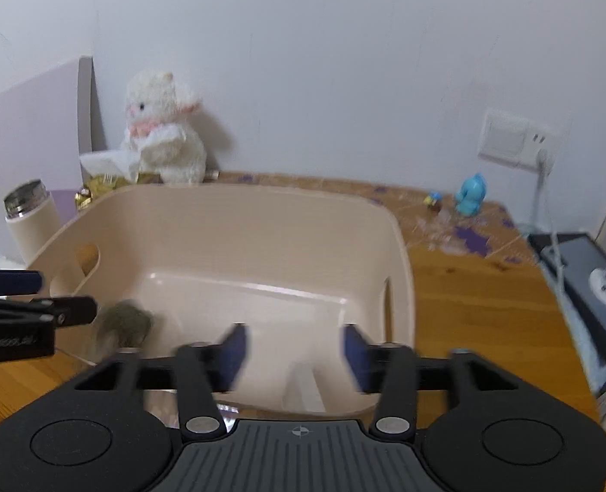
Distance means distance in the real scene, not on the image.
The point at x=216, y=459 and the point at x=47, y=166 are 81.3 centimetres apart.
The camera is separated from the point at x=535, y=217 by 55.3 centimetres.
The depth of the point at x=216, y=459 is 4.6 centimetres.
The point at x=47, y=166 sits 56.5 centimetres from the camera.
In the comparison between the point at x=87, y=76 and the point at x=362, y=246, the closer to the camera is the point at x=362, y=246.
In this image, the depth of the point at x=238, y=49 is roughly 47.7 centimetres.
